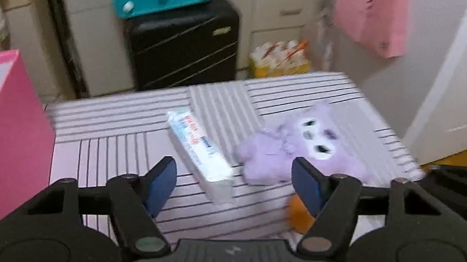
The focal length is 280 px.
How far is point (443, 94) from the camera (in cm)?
73.6
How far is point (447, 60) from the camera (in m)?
0.638
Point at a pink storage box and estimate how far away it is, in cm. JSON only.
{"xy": [6, 143], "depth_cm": 15.7}
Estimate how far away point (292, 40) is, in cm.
127.4
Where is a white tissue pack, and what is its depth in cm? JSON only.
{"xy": [200, 156], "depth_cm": 21.9}
